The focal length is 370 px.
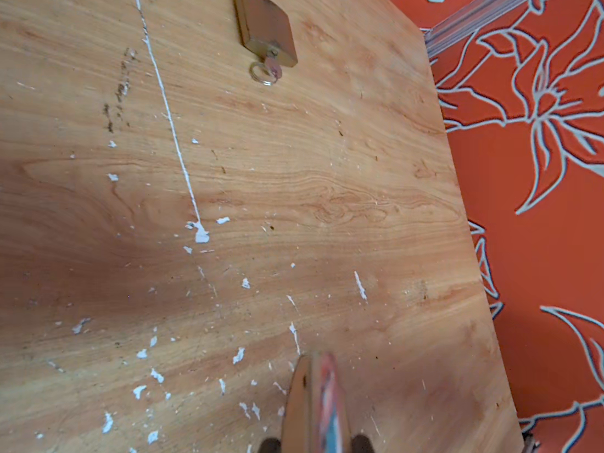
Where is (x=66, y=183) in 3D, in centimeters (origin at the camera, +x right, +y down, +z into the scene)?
(-11.7, -2.0, 18.9)

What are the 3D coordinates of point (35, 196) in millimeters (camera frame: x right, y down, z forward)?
(-125, -13, 178)

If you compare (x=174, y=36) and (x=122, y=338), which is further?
(x=174, y=36)

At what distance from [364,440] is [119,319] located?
0.490 feet

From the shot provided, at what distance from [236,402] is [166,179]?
0.14 m

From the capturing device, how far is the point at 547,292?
0.64 meters

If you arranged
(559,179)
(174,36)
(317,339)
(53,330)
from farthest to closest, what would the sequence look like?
(559,179) > (317,339) > (174,36) > (53,330)

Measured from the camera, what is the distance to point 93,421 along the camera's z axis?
0.557 feet

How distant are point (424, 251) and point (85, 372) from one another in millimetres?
409

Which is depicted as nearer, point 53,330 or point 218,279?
point 53,330

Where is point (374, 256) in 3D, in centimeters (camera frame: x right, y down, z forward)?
(7.7, 3.0, 38.8)

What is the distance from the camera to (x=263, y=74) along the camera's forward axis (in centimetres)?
32.4

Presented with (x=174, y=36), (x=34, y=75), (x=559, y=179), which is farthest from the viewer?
(x=559, y=179)

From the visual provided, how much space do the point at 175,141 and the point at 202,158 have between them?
0.02 metres

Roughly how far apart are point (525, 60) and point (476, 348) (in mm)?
490

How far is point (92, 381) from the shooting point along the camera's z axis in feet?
0.57

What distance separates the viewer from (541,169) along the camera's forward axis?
646 mm

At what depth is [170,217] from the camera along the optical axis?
0.743 feet

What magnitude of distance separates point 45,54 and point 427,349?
0.42 metres

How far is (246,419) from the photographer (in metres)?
0.23

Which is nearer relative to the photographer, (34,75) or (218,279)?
(34,75)

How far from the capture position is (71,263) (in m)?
0.18

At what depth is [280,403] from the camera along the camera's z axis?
25.1 centimetres
